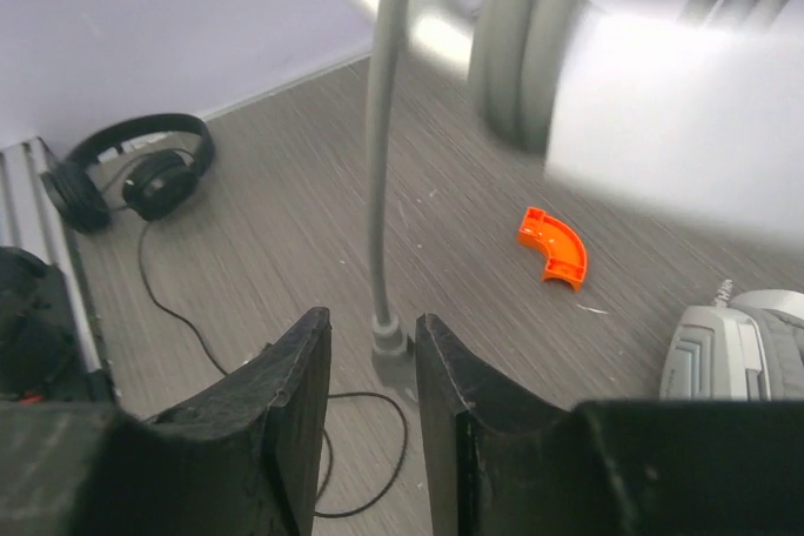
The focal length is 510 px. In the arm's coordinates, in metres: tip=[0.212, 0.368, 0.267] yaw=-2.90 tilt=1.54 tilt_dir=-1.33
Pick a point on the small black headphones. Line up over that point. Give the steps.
Small black headphones: pixel (160, 182)
Where the gripper would land: (392, 515)
Offset right in the image ≈ -0.205 m
Offset up in the image ≈ 0.267 m
Image right, in the arm's axes = (cos(yaw), sin(yaw)) = (cos(-2.90), sin(-2.90)) = (-0.971, -0.239)
Image up, in the arm's axes = (-sin(yaw), cos(yaw)) = (0.239, -0.971)
Move = offset right × image right + offset up × image up = -0.205 × (-0.971, -0.239) + 0.267 × (0.239, -0.971) = (0.263, -0.210) m
Target = tip + move = (0.212, 0.368) + (0.263, -0.210) = (0.475, 0.158) m
Length of the move = √(0.263² + (-0.210)²) = 0.337 m
Already lined up (within 0.02 m)? 0.337 ≥ 0.02, so no
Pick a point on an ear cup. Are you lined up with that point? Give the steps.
Ear cup: pixel (73, 192)
Where the gripper would land: (392, 515)
Offset right in the image ≈ -0.293 m
Offset up in the image ≈ 0.269 m
Image right, in the arm's axes = (cos(yaw), sin(yaw)) = (cos(-2.90), sin(-2.90)) = (-0.971, -0.239)
Image up, in the arm's axes = (-sin(yaw), cos(yaw)) = (0.239, -0.971)
Move = offset right × image right + offset up × image up = -0.293 × (-0.971, -0.239) + 0.269 × (0.239, -0.971) = (0.349, -0.191) m
Target = tip + move = (0.212, 0.368) + (0.349, -0.191) = (0.561, 0.177) m
Length of the move = √(0.349² + (-0.191)²) = 0.398 m
Lined up (within 0.02 m)? 0.398 ≥ 0.02, so no
